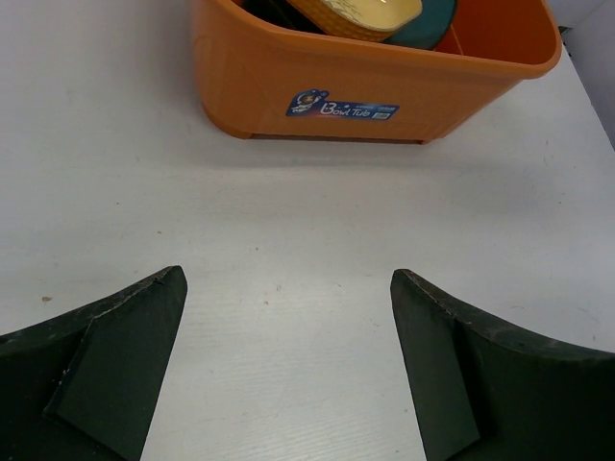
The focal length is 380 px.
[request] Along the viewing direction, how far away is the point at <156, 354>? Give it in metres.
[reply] 0.122 m
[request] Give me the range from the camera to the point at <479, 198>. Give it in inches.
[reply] 20.0 in
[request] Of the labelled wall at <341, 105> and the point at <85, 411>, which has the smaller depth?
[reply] the point at <85, 411>
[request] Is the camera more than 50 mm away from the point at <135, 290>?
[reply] yep
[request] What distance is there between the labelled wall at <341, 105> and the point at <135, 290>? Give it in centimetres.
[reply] 30.6 cm
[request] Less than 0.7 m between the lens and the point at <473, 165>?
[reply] yep
